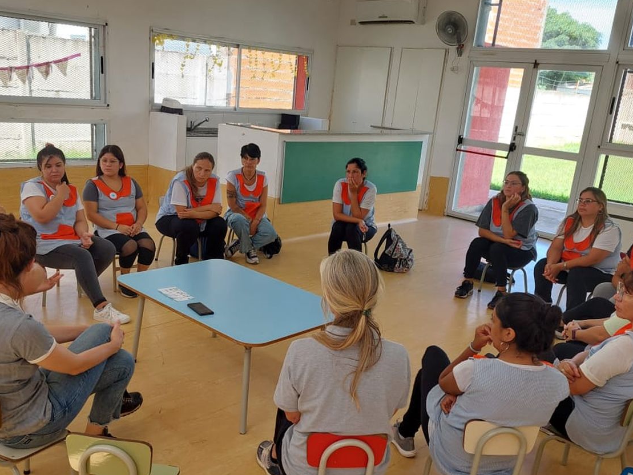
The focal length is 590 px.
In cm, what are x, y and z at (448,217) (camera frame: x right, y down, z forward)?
(183, -28, 827)

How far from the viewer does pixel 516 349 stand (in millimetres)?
1920

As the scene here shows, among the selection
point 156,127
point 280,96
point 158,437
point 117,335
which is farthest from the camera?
point 280,96

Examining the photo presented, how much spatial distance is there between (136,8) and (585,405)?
6.49 metres

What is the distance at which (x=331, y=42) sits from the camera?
9173 millimetres

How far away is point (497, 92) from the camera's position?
7.72m

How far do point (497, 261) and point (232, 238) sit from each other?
2.32 m

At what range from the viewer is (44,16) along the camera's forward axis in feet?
20.4

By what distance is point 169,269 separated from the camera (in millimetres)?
3389

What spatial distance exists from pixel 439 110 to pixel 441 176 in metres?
0.90

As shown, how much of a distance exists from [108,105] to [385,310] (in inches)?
173

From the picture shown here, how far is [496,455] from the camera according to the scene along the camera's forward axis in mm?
2007

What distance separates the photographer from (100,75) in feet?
22.3

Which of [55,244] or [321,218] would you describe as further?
[321,218]

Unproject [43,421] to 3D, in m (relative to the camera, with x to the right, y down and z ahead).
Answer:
(-0.92, 0.62, 1.93)

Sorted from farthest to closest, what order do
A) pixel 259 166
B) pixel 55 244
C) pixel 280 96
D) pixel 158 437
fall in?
pixel 280 96 > pixel 259 166 > pixel 55 244 > pixel 158 437

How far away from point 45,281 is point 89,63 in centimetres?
461

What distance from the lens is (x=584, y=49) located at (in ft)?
22.8

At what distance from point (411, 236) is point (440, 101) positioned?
2310 millimetres

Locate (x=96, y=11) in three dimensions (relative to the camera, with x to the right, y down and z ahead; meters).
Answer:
(-2.46, -2.52, 6.57)

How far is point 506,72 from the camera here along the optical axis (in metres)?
7.61

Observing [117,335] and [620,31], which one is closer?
[117,335]

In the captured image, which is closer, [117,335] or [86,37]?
[117,335]
